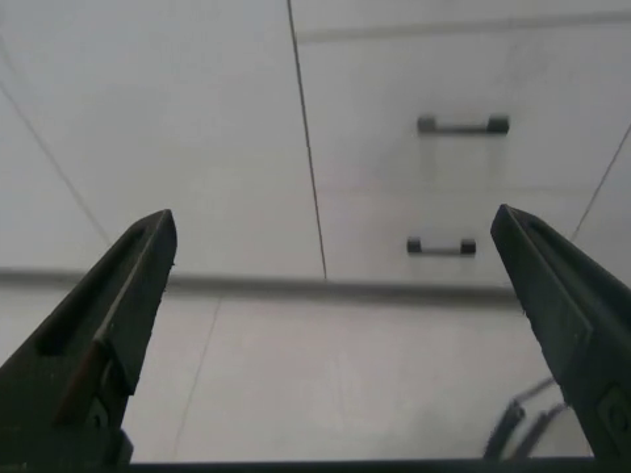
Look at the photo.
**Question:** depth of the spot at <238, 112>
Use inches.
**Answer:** about 21.4 in

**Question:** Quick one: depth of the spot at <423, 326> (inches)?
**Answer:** about 32.8 in

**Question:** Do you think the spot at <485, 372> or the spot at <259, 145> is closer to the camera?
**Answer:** the spot at <259, 145>

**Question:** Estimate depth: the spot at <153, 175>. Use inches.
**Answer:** about 25.0 in

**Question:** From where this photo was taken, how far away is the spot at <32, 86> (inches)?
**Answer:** about 21.2 in

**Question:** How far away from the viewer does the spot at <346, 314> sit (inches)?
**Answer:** about 33.9 in

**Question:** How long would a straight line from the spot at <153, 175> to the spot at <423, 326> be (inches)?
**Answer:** about 21.9 in

